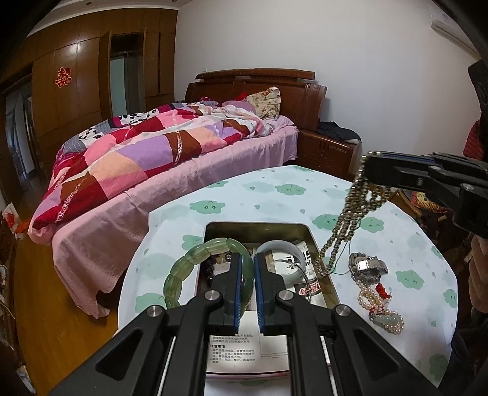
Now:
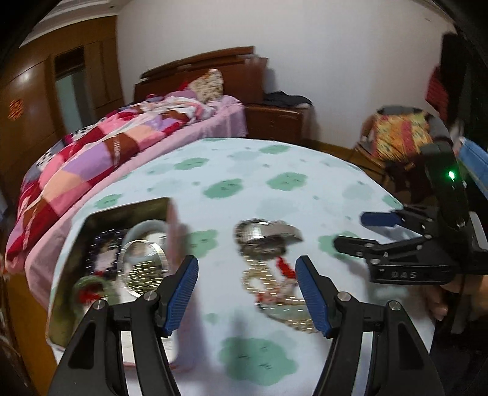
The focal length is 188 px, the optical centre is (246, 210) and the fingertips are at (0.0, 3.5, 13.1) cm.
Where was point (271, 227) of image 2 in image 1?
[372, 261]
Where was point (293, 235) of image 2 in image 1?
[384, 269]
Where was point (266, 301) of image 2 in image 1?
[375, 312]
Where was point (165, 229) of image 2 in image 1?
[294, 251]
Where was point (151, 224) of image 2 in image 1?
[282, 244]
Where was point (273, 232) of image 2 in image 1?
[374, 265]
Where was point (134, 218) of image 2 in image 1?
[250, 233]
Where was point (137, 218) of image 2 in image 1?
[254, 234]
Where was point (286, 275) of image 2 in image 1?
[382, 296]
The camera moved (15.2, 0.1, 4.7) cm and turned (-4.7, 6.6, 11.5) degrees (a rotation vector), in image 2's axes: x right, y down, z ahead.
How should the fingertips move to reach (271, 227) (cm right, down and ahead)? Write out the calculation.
In image 1: (372, 261)
Lens distortion: too large to triangulate
Depth by eye: about 21.6 cm
Right of the camera = (x - centre x) * depth / focal length = (271 - 246) * 21.6 / 188 = 2.9 cm
Down from the camera = (y - centre y) * depth / focal length = (227 - 210) * 21.6 / 188 = 2.0 cm
From the fingertips = (right, down, depth) - fingertips = (2.9, 2.0, 21.6) - (0.0, 3.5, 13.1) = (2.9, -1.5, 8.5) cm
Between the fingers? no
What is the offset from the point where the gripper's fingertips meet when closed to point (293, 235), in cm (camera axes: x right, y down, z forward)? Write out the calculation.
In image 1: (384, 269)
Lens distortion: too large to triangulate
Depth by eye: about 21.2 cm
Right of the camera: about 5.5 cm
Down from the camera: about 3.0 cm
From the fingertips = (right, down, depth) - fingertips = (5.5, 3.0, 21.2) - (0.0, 3.5, 13.1) = (5.5, -0.5, 8.1) cm
Between the fingers? no
